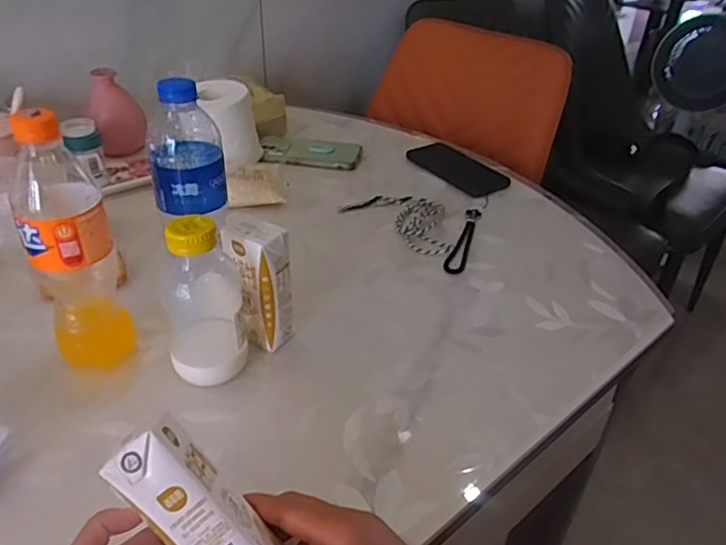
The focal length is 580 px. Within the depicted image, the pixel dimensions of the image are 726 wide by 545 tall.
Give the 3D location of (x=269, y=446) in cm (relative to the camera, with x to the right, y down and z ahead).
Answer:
(-7.2, 13.4, 44.8)

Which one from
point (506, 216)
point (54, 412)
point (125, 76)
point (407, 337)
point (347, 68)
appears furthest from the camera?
point (347, 68)

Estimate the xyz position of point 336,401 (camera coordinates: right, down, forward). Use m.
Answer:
(-0.022, 0.108, 0.484)

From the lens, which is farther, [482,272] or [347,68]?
[347,68]

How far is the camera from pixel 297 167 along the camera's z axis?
797mm

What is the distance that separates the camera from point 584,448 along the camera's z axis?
667mm

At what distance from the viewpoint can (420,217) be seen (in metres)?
0.714

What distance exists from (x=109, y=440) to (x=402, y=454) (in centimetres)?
22.5

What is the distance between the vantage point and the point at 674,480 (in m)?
1.218

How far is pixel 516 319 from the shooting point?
0.577 m

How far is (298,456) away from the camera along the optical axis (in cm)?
44.0

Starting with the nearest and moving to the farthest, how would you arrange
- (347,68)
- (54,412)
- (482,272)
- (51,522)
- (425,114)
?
(51,522) < (54,412) < (482,272) < (425,114) < (347,68)

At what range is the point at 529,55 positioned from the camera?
86.9 cm

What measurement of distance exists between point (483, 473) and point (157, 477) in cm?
24.1

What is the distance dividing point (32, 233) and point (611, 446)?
1.179 meters

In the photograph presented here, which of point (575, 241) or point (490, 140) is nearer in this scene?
point (575, 241)

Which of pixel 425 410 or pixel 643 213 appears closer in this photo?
pixel 425 410

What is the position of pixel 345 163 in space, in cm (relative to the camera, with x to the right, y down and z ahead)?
(-2.5, -15.8, 83.4)

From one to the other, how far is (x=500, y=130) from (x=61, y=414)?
29.42 inches

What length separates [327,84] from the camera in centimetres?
113.5

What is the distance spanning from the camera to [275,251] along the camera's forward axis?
48.3cm

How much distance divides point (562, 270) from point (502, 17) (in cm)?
80.6
